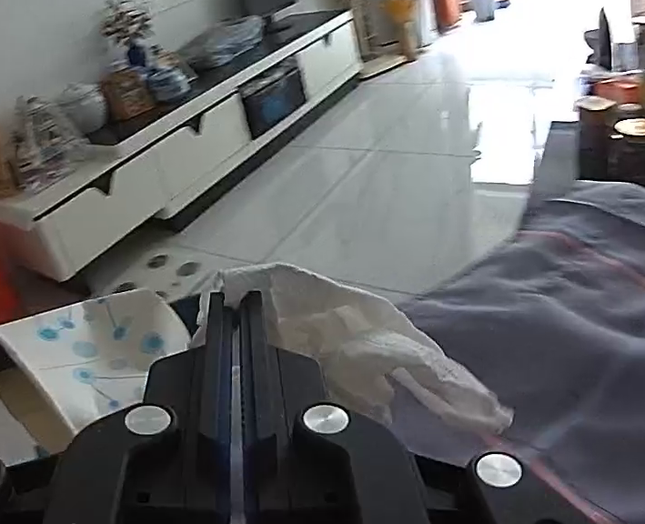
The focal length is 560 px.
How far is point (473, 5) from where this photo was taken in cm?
360.9

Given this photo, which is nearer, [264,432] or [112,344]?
[264,432]

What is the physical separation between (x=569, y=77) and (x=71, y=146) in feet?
7.561

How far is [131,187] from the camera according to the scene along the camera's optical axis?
1.753m

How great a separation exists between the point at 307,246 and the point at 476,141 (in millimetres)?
885

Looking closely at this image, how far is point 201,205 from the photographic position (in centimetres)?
204.8

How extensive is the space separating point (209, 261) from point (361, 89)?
1.556 meters

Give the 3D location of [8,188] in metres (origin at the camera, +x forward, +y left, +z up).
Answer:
(1.583, 1.001, 0.211)

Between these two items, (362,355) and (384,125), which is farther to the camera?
(384,125)

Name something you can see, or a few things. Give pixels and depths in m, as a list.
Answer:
- crumpled white tissue (358, 341): 0.147 m

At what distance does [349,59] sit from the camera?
2819 millimetres

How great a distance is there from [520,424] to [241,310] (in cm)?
19.5

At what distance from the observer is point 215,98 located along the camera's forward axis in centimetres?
199.6

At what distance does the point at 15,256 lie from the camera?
5.400 ft

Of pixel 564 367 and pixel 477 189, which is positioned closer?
pixel 564 367

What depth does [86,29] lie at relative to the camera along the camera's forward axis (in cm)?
183.6

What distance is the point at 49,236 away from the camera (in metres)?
1.530

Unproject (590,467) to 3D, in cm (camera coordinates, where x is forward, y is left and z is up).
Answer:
(22.7, -12.6, -9.9)
